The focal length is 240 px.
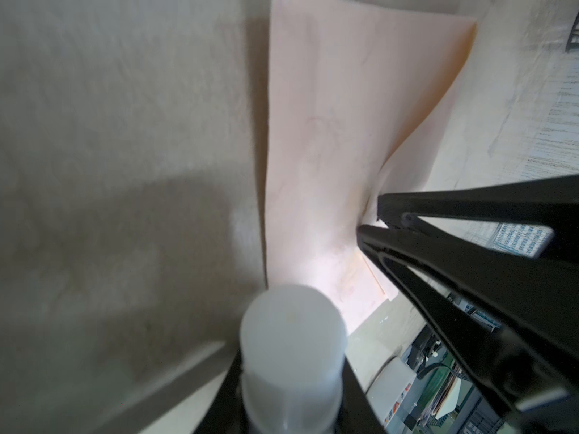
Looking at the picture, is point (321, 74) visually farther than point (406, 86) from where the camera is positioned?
No

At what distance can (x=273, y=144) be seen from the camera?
0.07 metres

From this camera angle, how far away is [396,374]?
27.5 centimetres

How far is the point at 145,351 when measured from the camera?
68 millimetres

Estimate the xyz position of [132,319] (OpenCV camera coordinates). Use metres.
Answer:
(-0.039, 0.024, 0.062)

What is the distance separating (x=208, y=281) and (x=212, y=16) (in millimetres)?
61

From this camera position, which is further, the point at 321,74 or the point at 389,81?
the point at 389,81

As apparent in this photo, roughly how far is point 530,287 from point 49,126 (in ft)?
0.35

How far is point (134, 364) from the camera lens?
0.07 metres

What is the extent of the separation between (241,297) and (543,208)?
0.328 feet

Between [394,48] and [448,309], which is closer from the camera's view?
[394,48]

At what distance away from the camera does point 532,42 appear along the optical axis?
0.624 ft

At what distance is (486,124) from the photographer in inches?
7.43

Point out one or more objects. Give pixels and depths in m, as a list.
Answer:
- white glue stick (292, 330): 0.053 m

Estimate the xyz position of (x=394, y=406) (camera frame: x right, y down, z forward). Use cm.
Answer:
(11.2, 18.8, 26.4)

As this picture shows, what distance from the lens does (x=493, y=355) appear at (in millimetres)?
87

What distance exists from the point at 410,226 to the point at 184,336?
0.10 meters

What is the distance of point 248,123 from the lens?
59 millimetres
